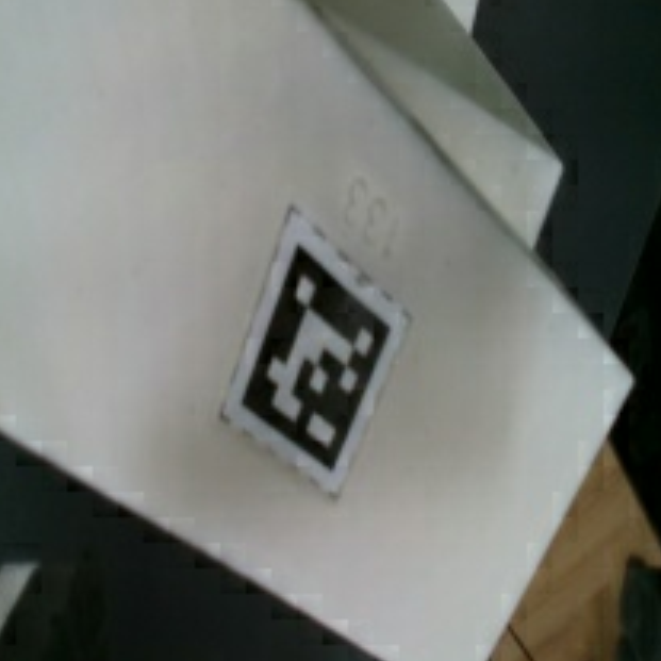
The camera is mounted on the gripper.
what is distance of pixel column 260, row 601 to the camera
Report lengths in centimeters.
~35.4 cm
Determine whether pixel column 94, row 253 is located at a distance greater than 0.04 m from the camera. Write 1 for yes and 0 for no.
1
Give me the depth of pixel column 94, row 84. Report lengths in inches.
~2.8 in
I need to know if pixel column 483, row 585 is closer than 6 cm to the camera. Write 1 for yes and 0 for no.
0
